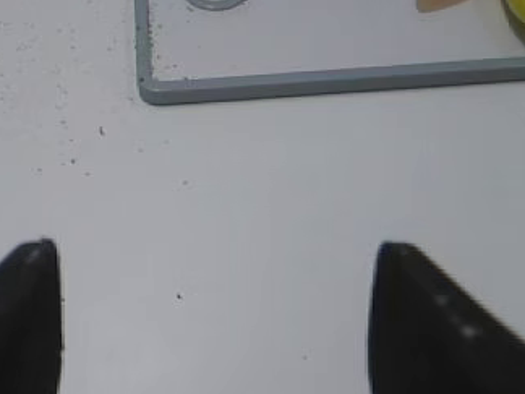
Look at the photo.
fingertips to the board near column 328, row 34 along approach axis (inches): 12.8
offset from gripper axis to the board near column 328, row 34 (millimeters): right by 67, down by 53
